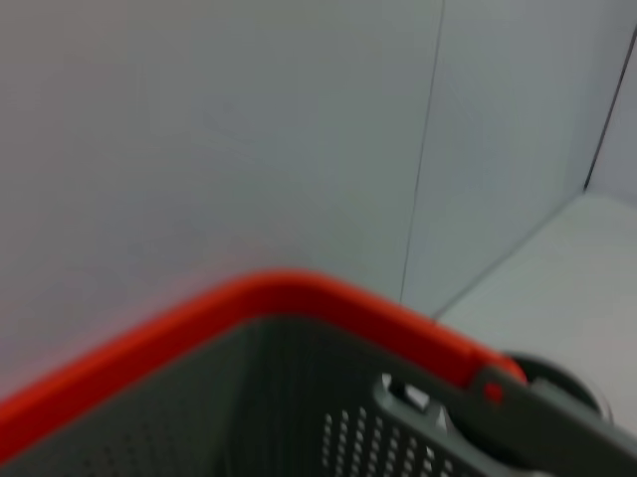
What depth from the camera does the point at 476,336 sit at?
1.701 ft

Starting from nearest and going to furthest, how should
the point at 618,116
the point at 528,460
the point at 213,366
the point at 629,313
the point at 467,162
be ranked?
1. the point at 528,460
2. the point at 213,366
3. the point at 467,162
4. the point at 629,313
5. the point at 618,116

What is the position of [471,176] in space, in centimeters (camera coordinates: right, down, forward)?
(12.4, -5.2, 47.3)

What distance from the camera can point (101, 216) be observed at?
0.237 m

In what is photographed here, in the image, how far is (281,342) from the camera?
0.316 meters

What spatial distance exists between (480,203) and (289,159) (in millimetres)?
254

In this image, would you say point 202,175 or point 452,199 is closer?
point 202,175

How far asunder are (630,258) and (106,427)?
20.84 inches

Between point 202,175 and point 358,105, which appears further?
point 358,105

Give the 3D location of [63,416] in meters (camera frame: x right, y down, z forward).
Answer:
(-0.101, 0.071, 0.249)

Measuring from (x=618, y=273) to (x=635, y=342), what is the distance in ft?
0.301

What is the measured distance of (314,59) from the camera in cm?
28.8

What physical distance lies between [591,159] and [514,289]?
0.231 meters

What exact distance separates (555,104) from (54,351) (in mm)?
466

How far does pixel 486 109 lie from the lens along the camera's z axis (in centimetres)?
44.3

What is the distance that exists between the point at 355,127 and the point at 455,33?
0.095m

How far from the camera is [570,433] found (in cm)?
23.0

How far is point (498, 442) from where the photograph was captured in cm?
26.1

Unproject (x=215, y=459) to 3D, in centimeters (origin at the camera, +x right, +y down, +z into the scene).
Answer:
(-5.4, 12.1, 34.1)

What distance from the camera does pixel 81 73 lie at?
8.22 inches

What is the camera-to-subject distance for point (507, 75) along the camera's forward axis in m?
0.444

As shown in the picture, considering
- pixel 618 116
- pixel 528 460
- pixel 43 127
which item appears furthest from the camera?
pixel 618 116

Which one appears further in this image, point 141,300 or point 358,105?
point 358,105
